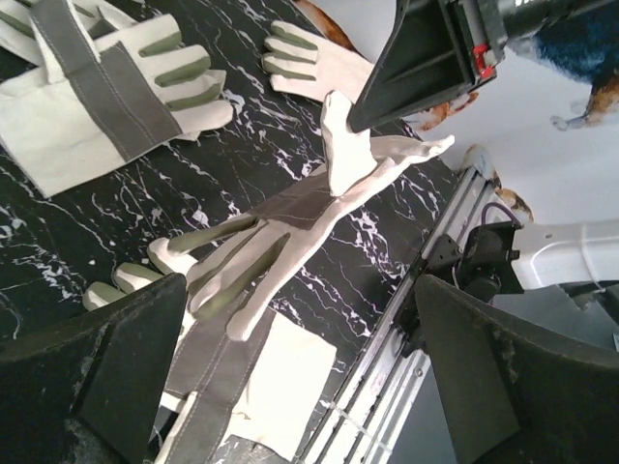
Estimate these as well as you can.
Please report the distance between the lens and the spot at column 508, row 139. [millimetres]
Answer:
The camera is 672 mm from the spot at column 508, row 139.
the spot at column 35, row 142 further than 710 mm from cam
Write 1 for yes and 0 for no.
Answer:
0
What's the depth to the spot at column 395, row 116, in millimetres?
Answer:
The camera is 259 mm from the spot at column 395, row 116.
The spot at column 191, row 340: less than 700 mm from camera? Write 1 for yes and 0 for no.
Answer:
1
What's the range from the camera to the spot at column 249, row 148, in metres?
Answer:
Approximately 0.504 m.
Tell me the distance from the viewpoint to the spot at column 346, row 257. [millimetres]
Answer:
The depth is 514 mm.
